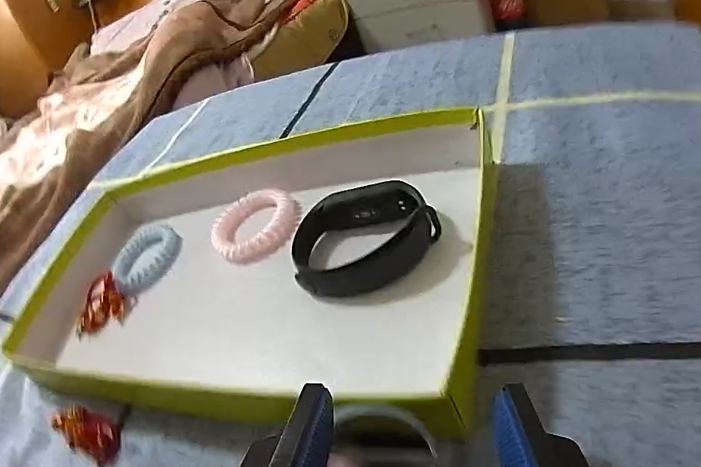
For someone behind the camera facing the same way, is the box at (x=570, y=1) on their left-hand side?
no
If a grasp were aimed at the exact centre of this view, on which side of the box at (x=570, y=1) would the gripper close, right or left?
left
